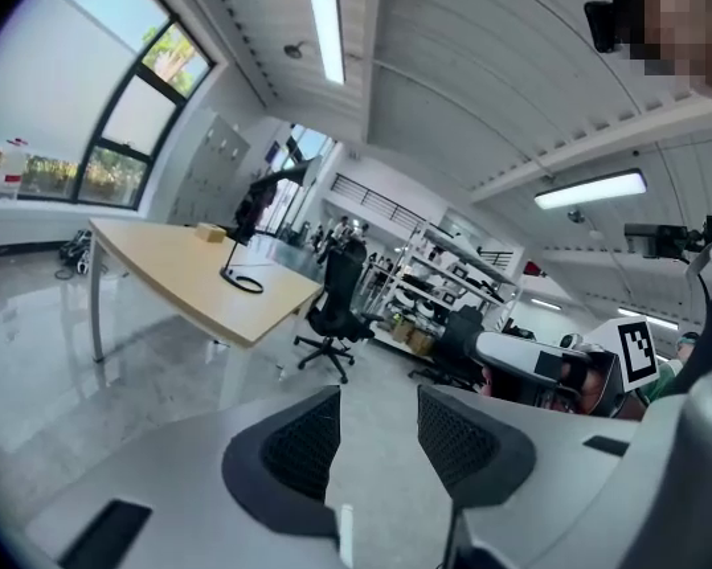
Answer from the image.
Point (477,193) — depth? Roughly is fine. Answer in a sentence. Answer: Point (477,193) has a depth from the camera of 102 in.
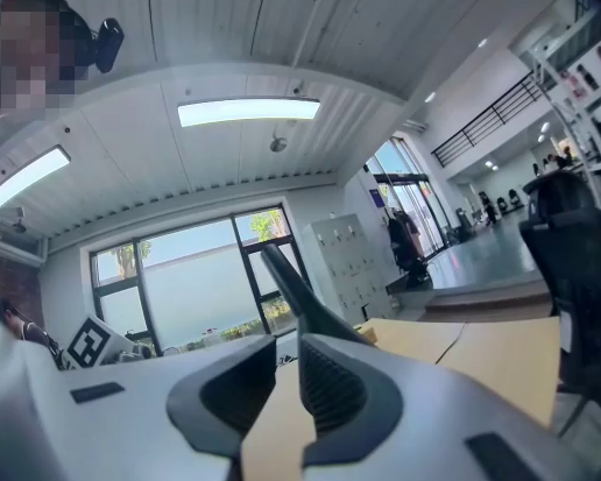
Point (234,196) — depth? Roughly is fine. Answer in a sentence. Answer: Point (234,196) has a depth from the camera of 101 in.
